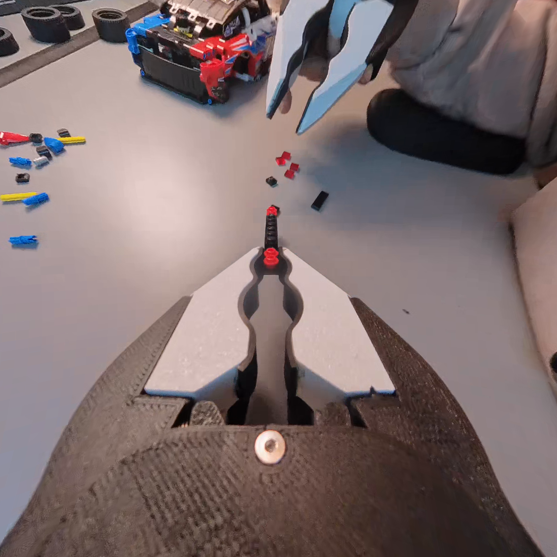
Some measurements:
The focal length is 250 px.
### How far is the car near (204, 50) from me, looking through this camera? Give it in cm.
25.1 centimetres

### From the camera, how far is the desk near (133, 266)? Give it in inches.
7.0 inches

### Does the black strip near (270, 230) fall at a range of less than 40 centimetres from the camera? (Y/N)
Y

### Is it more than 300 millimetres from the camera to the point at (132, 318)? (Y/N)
N

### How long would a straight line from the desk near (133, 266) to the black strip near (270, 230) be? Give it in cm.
10.1 centimetres

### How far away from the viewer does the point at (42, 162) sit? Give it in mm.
208 millimetres

